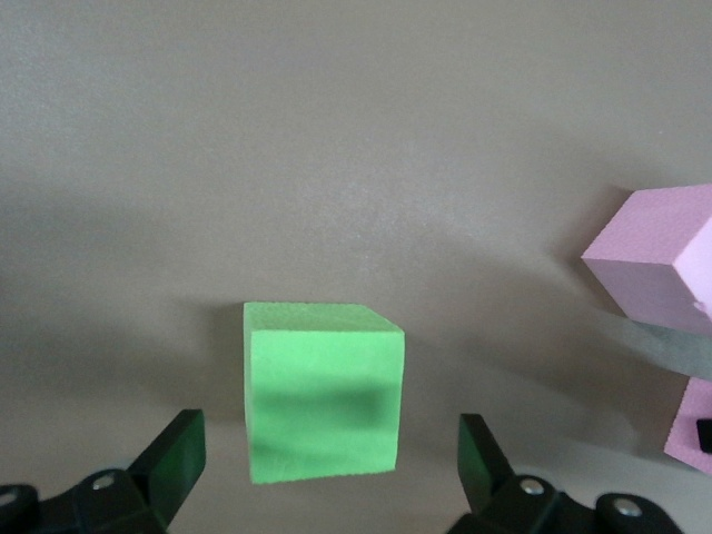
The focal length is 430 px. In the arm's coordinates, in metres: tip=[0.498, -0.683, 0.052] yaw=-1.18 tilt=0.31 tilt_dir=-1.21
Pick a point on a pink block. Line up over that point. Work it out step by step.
Pink block: at (651, 256)
Where the gripper would land: (332, 434)
Offset right in the picture ≈ 0.179 m
Offset up in the picture ≈ 0.061 m
Picture right, in the arm's axes = (cos(yaw), sin(yaw)) = (cos(-1.18), sin(-1.18)) = (0.381, -0.925)
Picture up, in the arm's axes = (-sin(yaw), cos(yaw)) = (0.925, 0.381)
Move = offset right × picture right + offset up × picture up = 0.179 × (0.381, -0.925) + 0.061 × (0.925, 0.381) = (0.125, -0.142) m
New position = tip + move = (0.498, -0.683) + (0.125, -0.142) = (0.623, -0.825) m
Distance to move = √(0.125² + (-0.142)²) = 0.189 m
Already lined up (within 0.02 m)? 0.189 ≥ 0.02, so no
